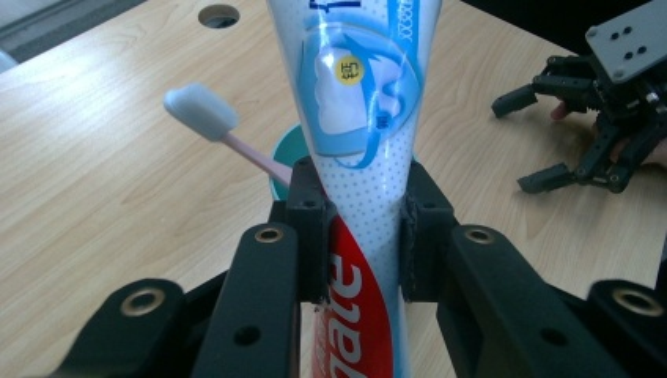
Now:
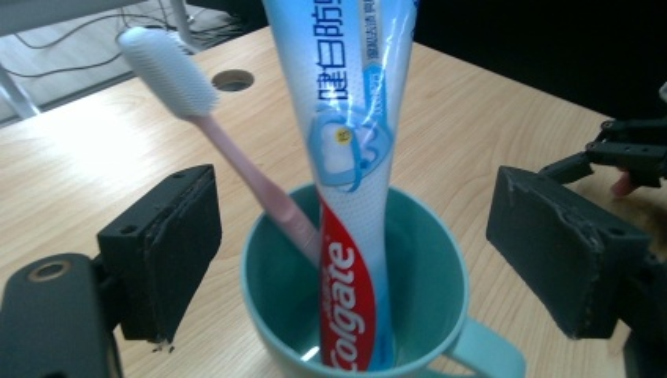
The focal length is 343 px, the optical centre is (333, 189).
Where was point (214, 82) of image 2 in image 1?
[200, 18]
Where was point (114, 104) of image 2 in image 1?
[106, 45]
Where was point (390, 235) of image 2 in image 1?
hidden
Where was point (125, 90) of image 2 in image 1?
[115, 28]
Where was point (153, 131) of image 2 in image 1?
[152, 71]
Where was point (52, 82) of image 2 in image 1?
out of view
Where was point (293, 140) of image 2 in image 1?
[283, 77]
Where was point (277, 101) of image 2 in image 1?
[264, 38]
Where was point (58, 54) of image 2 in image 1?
out of view
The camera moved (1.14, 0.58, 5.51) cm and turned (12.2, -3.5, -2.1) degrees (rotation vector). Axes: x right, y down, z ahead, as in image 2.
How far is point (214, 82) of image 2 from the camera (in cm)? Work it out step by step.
Same point in image 1: (200, 18)
Lens distortion: small
Without the rotation = (200, 18) rotated by (-12.2, 3.5, 2.1) degrees = (237, 100)
Disparity in x = 237 - 214 = 23 px
Pixels from centre = 237 - 333 = -96 px
Depth = (focal length * move right - pixels from centre * move ahead) / disparity = (343 * 1.14 - (-96) * 5.51) / 23 = (391.02 - (-528.96)) / 23 = 919.98 / 23 = 40.0 cm
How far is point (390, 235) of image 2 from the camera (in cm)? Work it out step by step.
Same point in image 1: hidden, so can't triangulate
Depth by eye ≈ 17.4 cm
